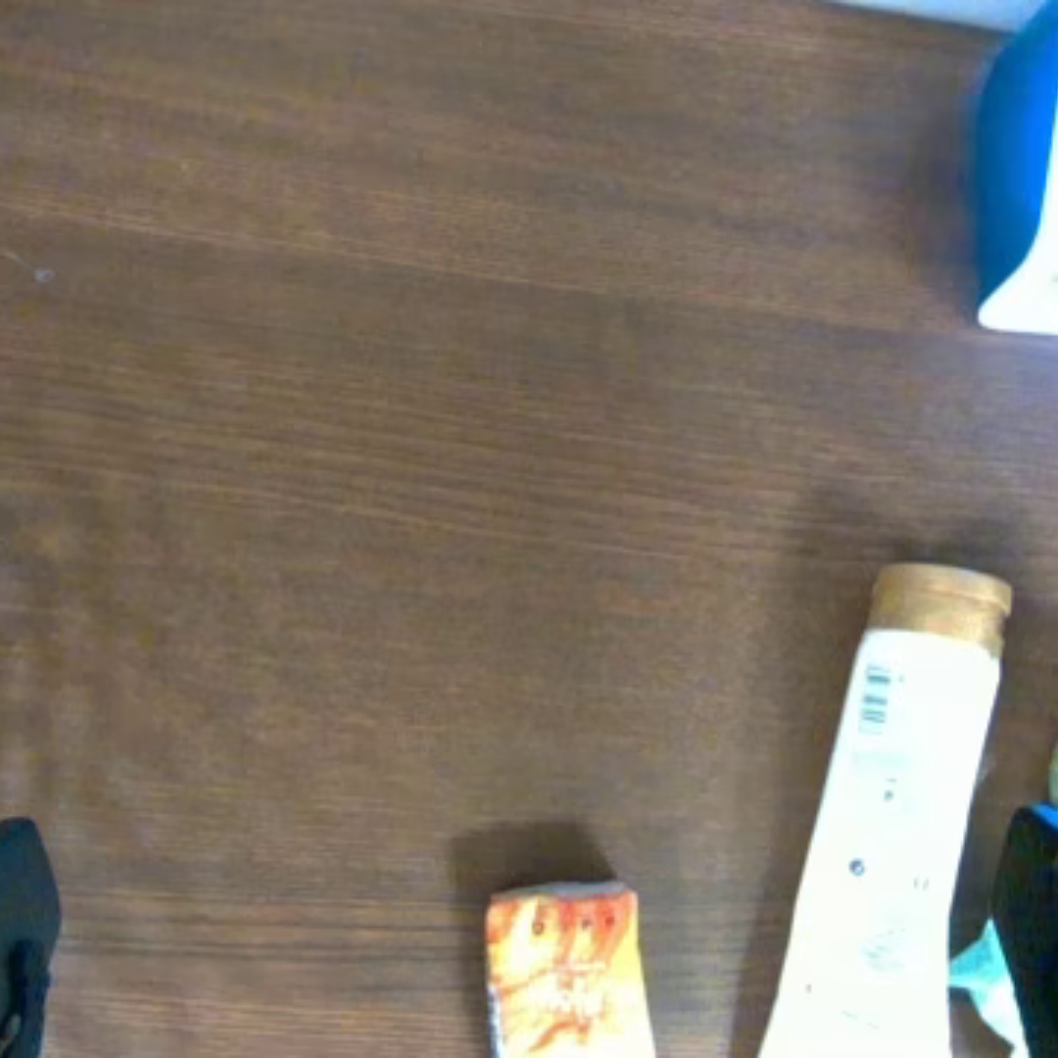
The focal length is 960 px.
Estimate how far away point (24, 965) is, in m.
0.090
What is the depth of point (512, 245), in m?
0.393
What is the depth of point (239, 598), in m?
0.363
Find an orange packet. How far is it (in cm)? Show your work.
Position in the image: (559, 927)
Opposite edges: (488, 977), (637, 969)
Size in the image = √((637 - 488)² + (977 - 969)²) = 149 px
True size ≈ 5.2 cm
Distance = focal length × true size / size in the image = 960 × 5.2 / 149 = 33.5 cm
